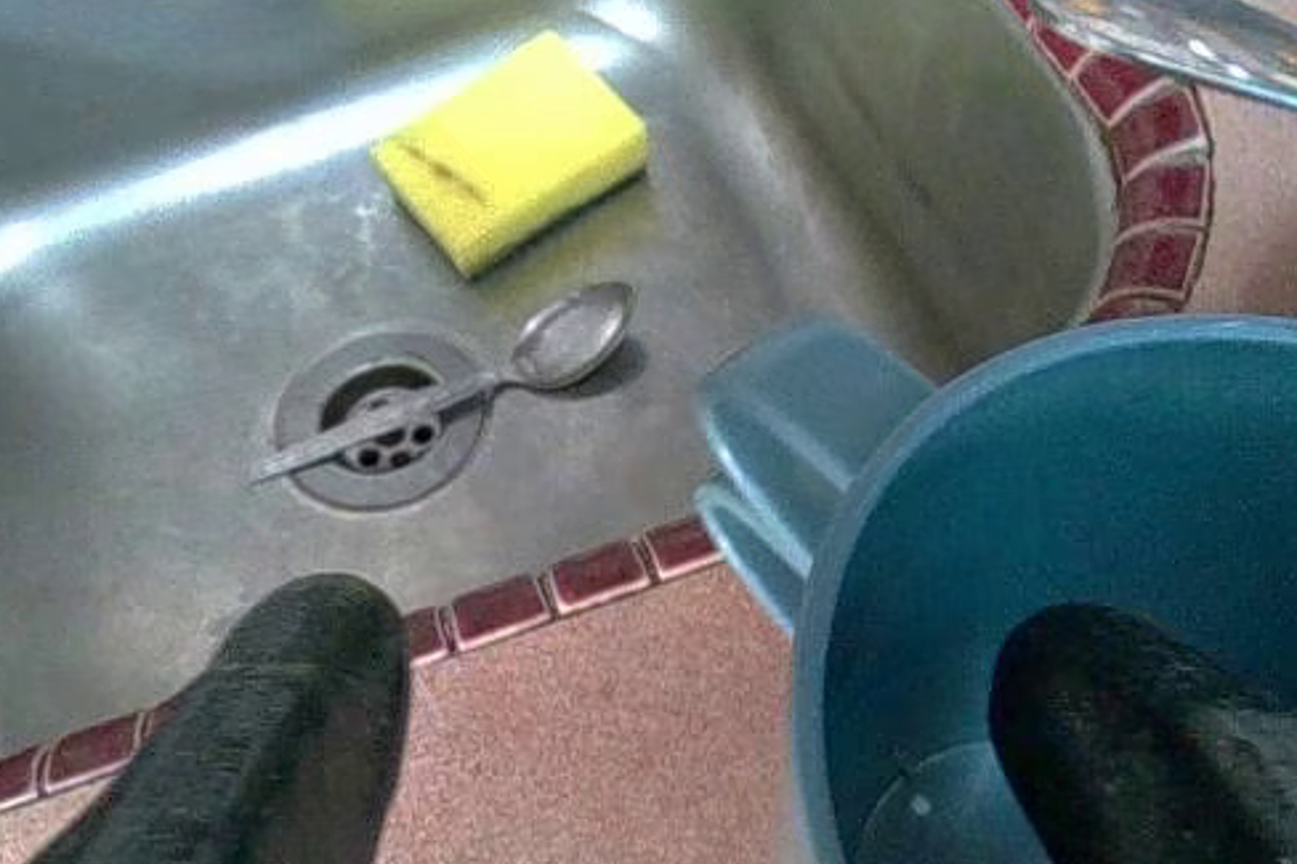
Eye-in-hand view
1. When painting this scene from back to front, would the sponge be painted before the blue cup?
yes
2. If a cursor that belongs on the sponge sat on the blue cup instead, which way would it be off, right or left?
right
3. Nudge the blue cup a little rightward in the picture: are the thin handle and the blue cup then closer together or further apart?
further apart
4. Of the two sideways gaps around the thin handle, is the gap to the left border the larger one?
no
